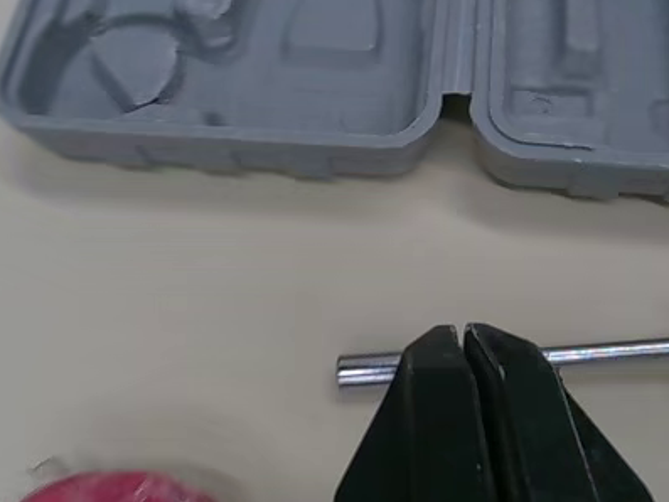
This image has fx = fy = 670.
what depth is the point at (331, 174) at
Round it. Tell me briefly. Maybe 0.18 m.
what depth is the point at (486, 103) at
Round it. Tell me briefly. Maybe 0.17 m.
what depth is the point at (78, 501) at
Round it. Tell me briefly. Maybe 0.14 m.
